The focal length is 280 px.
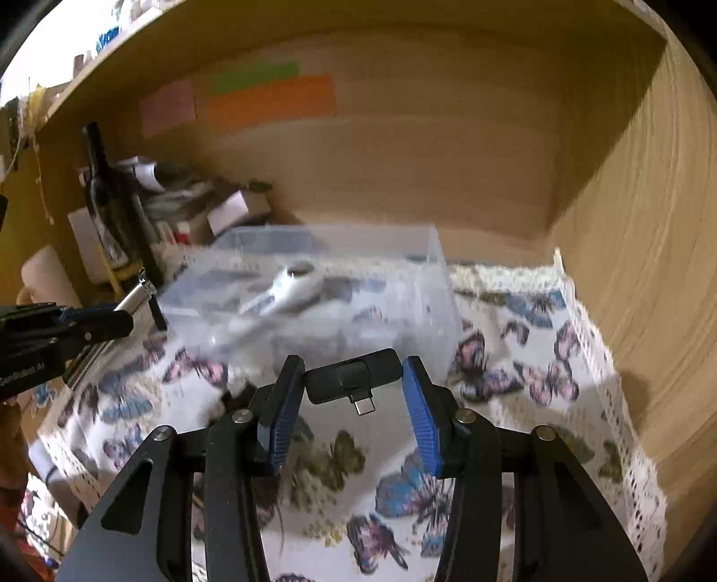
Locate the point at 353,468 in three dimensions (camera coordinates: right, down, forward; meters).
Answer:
(0.001, 0.121, 0.167)

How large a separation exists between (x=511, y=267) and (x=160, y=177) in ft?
1.65

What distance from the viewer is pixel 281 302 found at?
28.3 cm

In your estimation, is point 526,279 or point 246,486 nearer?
point 246,486

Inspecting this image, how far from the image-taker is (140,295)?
153mm

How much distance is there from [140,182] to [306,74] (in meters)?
0.28

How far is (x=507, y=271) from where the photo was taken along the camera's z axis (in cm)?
31.7

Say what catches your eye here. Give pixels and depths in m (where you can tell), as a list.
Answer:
- cylinder (136,295): 0.151 m
- clear plastic box (441,286)
- butterfly cloth (515,371): 0.219 m
- small black adapter (349,380): 0.116 m

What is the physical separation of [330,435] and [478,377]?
0.446 ft

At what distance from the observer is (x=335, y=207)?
15.61 inches

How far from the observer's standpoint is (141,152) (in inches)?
14.74

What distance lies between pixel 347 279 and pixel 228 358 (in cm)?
17.7

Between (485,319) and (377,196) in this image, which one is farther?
(377,196)

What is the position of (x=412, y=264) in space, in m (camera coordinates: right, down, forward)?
(0.078, -0.041, 0.344)

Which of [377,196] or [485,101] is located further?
[377,196]

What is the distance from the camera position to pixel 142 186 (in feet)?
0.97

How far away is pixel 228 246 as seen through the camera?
12.76 inches

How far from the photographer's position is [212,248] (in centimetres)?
29.3
